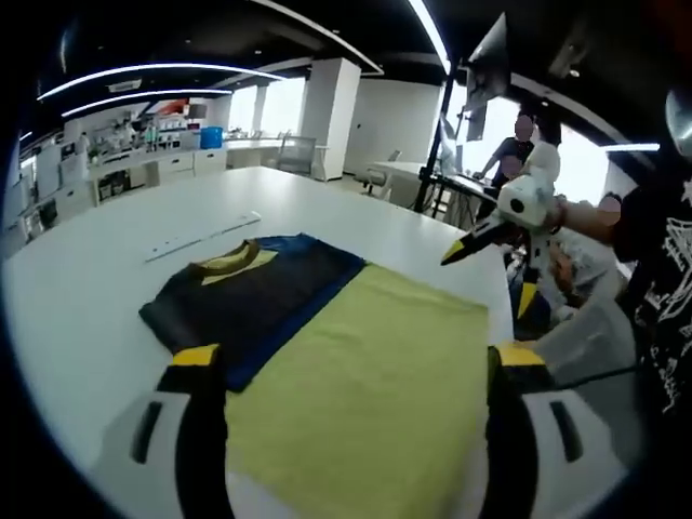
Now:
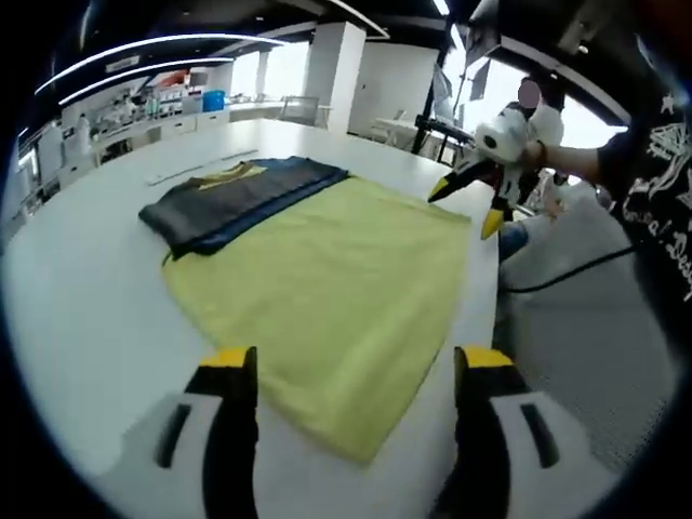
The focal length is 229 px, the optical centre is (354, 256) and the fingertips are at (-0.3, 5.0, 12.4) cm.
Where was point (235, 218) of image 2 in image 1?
[252, 342]
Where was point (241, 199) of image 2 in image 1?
[255, 309]
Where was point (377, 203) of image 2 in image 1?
[398, 303]
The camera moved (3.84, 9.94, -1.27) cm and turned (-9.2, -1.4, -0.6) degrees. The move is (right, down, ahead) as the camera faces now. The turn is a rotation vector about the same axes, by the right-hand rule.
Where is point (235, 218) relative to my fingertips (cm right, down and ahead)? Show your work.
Match in image 1: (252, 342)
Lens distortion: too large to triangulate
Depth ~ 24.4 cm
Right of the camera ~ -14.3 cm
Down from the camera ~ -4.5 cm
Offset = (right, down, depth) - fingertips = (-14.3, -4.5, 24.4) - (-0.3, 5.0, 12.4) = (-14.0, -9.5, 12.0) cm
Between the fingers? no
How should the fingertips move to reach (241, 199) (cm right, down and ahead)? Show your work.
Match in image 1: (255, 309)
Lens distortion: too large to triangulate
Depth ~ 28.0 cm
Right of the camera ~ -15.6 cm
Down from the camera ~ -7.9 cm
Offset = (right, down, depth) - fingertips = (-15.6, -7.9, 28.0) - (-0.3, 5.0, 12.4) = (-15.3, -12.9, 15.6) cm
Between the fingers? no
